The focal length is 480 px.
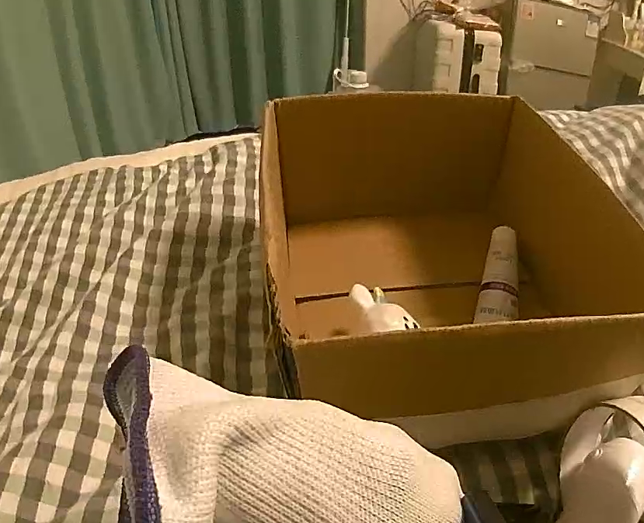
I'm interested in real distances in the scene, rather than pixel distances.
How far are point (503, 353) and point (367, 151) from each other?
0.215m

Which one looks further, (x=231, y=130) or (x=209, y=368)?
(x=231, y=130)

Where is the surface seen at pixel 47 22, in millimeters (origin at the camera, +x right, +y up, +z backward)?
(-720, 698, -1028)

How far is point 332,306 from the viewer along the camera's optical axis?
0.310 meters

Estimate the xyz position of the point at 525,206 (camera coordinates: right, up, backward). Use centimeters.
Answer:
(14.7, 4.6, -32.9)

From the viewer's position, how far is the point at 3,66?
856 mm

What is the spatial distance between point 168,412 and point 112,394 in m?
0.024

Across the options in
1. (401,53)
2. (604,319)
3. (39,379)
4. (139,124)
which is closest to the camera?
(604,319)

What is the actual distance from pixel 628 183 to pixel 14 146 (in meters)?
1.160

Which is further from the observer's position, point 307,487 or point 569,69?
point 569,69

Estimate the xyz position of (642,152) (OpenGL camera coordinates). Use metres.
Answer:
(0.293, 0.122, -0.371)

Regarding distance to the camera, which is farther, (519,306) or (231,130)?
(231,130)

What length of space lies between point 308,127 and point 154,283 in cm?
15.1

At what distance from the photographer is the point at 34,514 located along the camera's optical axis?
15.8cm

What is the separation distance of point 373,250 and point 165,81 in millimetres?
1957

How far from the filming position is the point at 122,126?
1.551m

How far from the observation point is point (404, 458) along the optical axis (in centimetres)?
10.0

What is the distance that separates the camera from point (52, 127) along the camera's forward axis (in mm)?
1096

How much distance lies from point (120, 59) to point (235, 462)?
1766mm

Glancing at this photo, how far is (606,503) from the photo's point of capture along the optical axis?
14.2 centimetres

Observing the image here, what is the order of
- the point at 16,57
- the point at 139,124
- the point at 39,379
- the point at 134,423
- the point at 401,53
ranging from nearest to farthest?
1. the point at 134,423
2. the point at 39,379
3. the point at 16,57
4. the point at 139,124
5. the point at 401,53

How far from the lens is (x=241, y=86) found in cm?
218.7

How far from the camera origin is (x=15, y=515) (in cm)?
15.3
